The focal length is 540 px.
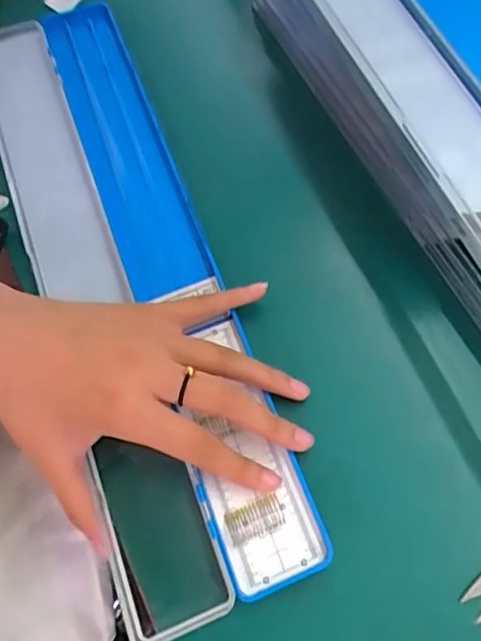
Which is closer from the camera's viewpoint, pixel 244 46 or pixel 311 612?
pixel 311 612

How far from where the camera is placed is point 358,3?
368 millimetres

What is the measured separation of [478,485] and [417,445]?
3.9 cm

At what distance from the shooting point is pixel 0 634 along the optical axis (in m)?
0.343

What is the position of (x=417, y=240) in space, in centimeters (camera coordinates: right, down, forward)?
(11.9, -5.4, 35.0)

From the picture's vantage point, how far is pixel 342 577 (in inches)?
11.52

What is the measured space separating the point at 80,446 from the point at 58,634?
0.405 feet

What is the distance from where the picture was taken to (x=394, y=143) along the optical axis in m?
0.317

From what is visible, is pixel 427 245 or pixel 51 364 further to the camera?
pixel 427 245

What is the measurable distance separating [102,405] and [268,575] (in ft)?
0.403

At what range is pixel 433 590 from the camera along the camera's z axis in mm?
276

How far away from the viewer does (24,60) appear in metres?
0.437

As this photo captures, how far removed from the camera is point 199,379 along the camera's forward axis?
0.288m

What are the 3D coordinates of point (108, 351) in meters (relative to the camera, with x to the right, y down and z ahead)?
(-0.068, 0.016, 0.290)

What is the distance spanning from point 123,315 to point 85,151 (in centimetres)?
15.5

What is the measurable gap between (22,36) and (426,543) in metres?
0.469

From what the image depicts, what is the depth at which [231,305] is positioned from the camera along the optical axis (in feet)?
1.087

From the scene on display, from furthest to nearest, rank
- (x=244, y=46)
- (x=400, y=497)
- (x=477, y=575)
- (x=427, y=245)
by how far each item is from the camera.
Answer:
(x=244, y=46)
(x=427, y=245)
(x=400, y=497)
(x=477, y=575)

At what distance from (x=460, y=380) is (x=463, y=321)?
3.7 cm

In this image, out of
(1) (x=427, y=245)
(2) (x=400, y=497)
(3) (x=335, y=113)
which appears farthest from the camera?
(3) (x=335, y=113)

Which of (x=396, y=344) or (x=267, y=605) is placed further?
(x=396, y=344)

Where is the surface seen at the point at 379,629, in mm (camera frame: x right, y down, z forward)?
(73, 162, 278)

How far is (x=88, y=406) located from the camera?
0.280 m
